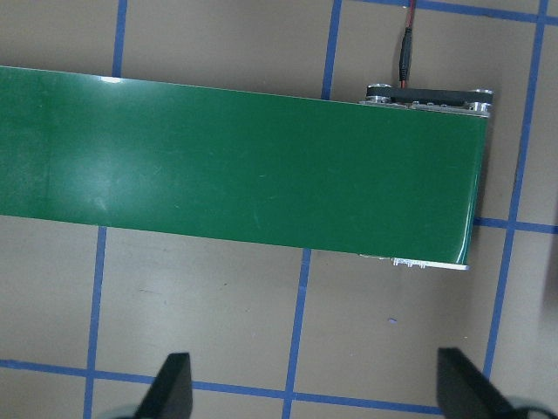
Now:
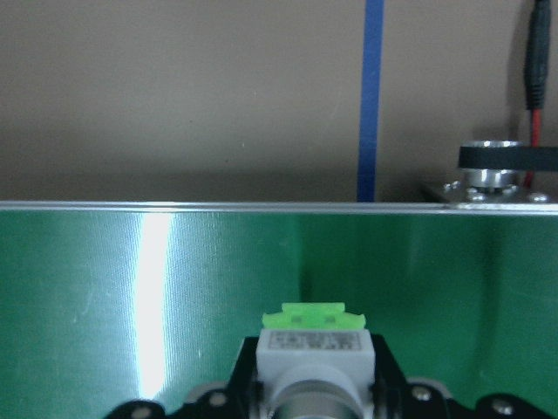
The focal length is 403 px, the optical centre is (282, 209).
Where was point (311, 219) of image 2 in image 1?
[299, 101]
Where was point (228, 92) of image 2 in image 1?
[259, 53]
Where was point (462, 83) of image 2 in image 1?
[371, 64]
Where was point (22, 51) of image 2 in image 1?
[151, 16]
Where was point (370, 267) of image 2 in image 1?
[322, 125]
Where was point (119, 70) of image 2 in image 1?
[203, 34]
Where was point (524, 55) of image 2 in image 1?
[399, 55]
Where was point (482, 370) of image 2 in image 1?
[366, 178]
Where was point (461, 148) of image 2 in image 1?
[368, 88]
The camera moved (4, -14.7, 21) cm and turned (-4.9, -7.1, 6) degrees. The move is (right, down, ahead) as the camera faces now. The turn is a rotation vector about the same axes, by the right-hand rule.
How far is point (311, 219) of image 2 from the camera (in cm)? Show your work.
In image 1: (299, 101)
Lens distortion: small
Without the rotation = (299, 101) rotated by (4.9, 7.1, -6) degrees = (337, 58)
Shift in y = 58 - 219 = -161 px
Pixels from centre = 58 - 209 = -151 px
Depth = (focal length × move down - pixels from centre × move ahead) / shift = (403 × (-14.7) - (-151) × 21) / (-161) = (-5924.1 - (-3171)) / (-161) = -2753.1 / (-161) = 17.1 cm
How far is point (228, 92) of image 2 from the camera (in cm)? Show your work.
In image 1: (259, 53)
Lens distortion: small
Without the rotation = (259, 53) rotated by (4.9, 7.1, -6) degrees = (290, 13)
Shift in y = 13 - 92 = -79 px
Pixels from centre = 13 - 209 = -196 px
Depth = (focal length × move down - pixels from centre × move ahead) / shift = (403 × (-14.7) - (-196) × 21) / (-79) = (-5924.1 - (-4116)) / (-79) = -1808.1 / (-79) = 22.9 cm
